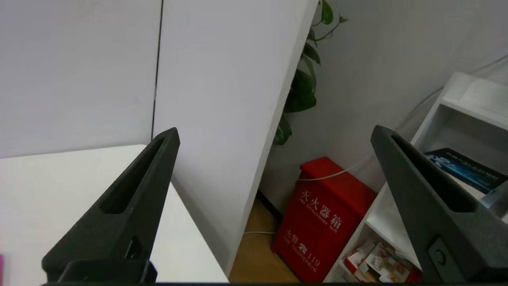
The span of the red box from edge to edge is 31.8 centimetres.
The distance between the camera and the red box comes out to 109.6 centimetres.
